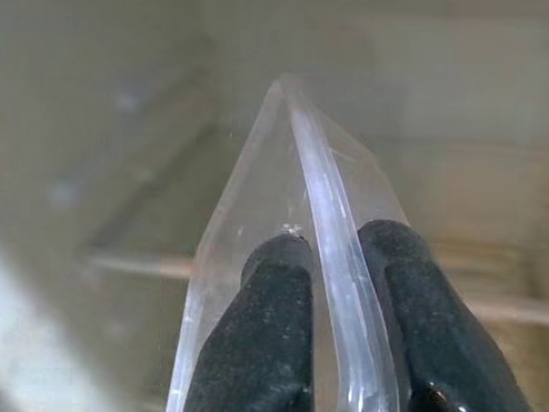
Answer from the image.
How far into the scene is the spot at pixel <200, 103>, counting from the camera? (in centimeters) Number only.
42
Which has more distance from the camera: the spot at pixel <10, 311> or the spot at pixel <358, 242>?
spot at pixel <10, 311>
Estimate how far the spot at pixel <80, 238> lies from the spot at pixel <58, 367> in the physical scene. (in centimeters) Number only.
8
